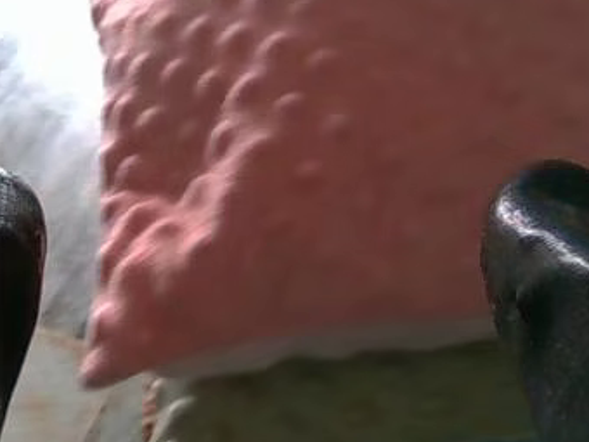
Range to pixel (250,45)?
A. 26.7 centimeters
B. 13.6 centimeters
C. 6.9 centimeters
A
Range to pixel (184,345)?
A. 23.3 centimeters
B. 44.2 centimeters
A
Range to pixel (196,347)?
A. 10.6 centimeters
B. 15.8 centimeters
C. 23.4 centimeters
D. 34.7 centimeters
C
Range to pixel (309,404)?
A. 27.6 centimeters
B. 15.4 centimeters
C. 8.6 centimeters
A
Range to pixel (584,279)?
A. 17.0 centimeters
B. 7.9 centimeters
B
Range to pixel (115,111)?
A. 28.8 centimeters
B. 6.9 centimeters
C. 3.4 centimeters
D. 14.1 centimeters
A
